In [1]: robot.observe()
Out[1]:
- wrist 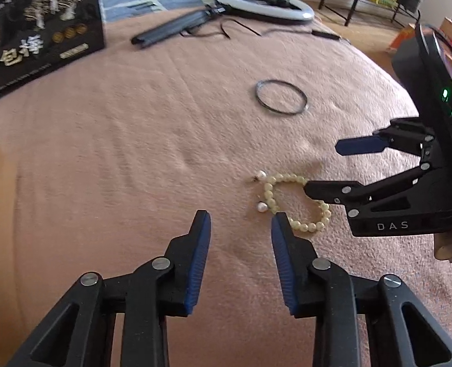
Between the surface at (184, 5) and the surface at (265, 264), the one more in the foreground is the surface at (265, 264).
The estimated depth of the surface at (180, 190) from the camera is 8.0 inches.
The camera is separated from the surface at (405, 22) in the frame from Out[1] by 71.4 inches.
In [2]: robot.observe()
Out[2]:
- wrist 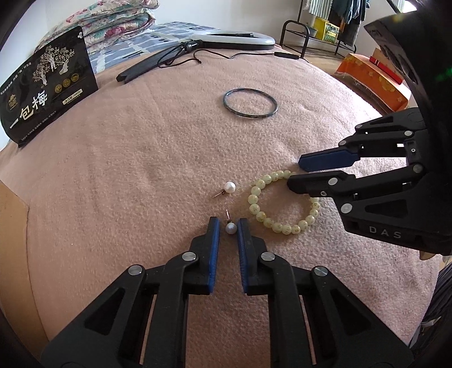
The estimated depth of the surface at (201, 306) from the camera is 3.5 inches.
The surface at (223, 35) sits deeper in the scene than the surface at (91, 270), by 13.9 inches.
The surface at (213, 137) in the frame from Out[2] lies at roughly 6.5 inches from the camera.
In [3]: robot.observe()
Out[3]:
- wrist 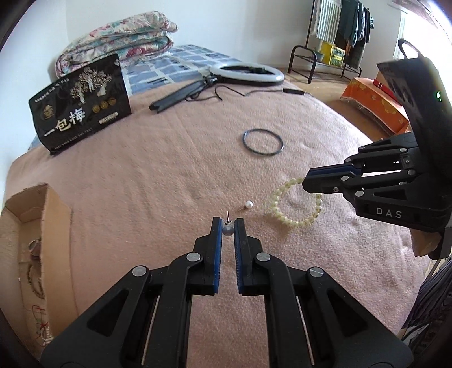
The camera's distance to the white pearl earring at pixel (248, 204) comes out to 7.8 inches.
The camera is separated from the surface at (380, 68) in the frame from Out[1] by 15.1 inches.
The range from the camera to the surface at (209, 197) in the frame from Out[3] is 8.3 inches.
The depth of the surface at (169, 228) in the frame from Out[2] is 4.6 inches.
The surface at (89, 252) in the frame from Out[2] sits 3.8 inches from the camera.
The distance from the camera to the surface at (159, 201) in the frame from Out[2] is 5.0 inches.
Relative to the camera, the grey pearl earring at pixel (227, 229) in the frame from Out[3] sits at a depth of 4.7 inches.
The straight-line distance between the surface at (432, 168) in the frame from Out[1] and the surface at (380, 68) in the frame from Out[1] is 15.7 inches.
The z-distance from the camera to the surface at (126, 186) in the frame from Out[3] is 8.4 inches.
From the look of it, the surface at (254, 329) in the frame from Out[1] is 6.0 inches from the camera.
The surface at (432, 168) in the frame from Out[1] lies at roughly 4.4 inches from the camera.
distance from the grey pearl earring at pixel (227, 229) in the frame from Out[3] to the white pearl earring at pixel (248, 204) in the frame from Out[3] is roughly 3.3 inches
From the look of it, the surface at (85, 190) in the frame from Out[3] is 8.0 inches from the camera.
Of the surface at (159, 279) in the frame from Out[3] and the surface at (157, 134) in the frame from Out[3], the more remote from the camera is the surface at (157, 134) in the frame from Out[3].
